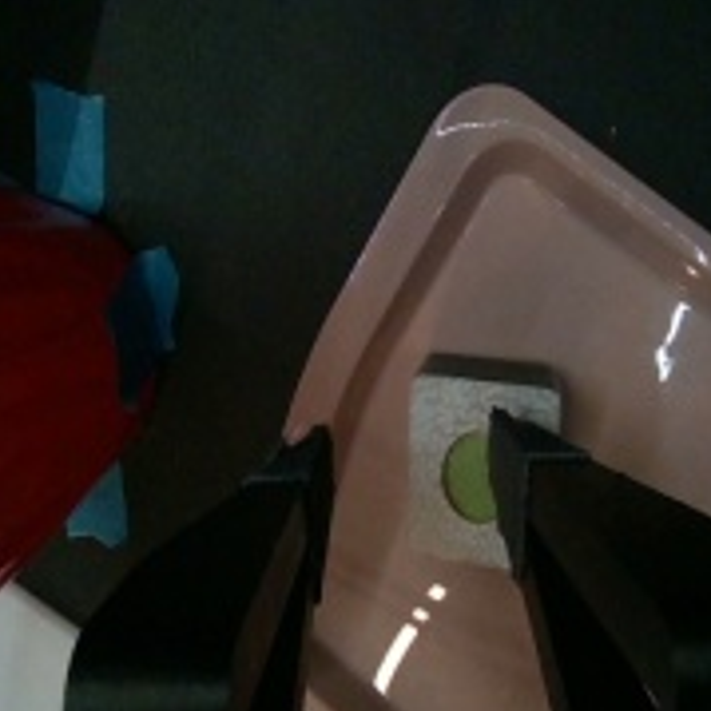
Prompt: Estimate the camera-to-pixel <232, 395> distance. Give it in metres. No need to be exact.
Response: Its depth is about 0.18 meters.

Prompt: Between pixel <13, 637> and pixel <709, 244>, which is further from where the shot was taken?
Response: pixel <13, 637>

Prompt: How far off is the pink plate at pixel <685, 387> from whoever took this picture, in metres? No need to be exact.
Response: Somewhere near 0.15 meters.

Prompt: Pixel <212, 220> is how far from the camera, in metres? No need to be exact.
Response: Its depth is about 0.17 meters.

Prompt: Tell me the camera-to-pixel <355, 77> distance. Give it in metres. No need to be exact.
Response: 0.16 meters.

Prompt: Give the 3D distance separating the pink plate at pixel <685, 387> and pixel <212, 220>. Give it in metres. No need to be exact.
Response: ~0.13 meters

